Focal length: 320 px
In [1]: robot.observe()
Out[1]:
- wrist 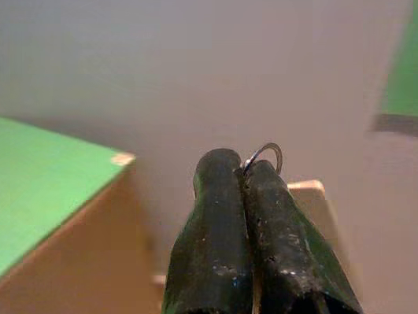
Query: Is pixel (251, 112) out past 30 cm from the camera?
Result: Yes.
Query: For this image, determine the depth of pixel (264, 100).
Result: 42.9 cm.
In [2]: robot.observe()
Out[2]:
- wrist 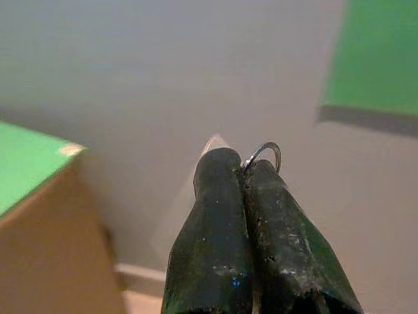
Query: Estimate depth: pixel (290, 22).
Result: 38.5 cm.
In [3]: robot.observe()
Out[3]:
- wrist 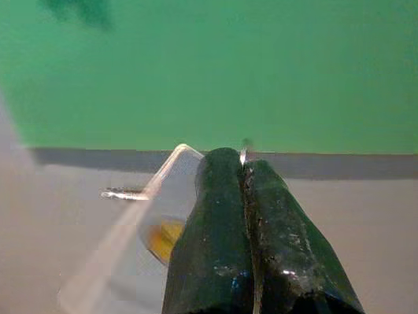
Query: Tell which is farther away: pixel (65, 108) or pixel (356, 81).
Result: Pixel (65, 108).
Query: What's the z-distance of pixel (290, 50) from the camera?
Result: 26.3 cm.
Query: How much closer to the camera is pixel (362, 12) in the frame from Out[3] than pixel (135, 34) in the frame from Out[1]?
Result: 19.1 cm.
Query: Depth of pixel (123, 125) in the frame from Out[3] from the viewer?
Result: 32.0 cm.
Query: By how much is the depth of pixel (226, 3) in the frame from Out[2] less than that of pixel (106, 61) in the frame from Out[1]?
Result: 8.0 cm.
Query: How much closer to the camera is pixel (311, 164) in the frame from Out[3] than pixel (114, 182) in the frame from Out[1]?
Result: 8.1 cm.
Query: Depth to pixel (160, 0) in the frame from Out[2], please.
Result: 40.6 cm.
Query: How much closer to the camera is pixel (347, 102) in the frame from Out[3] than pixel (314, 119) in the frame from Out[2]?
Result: 16.1 cm.
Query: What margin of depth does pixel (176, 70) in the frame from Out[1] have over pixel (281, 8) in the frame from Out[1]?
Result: 8.2 cm.
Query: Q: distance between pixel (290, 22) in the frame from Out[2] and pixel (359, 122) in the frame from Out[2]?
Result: 16.3 cm.
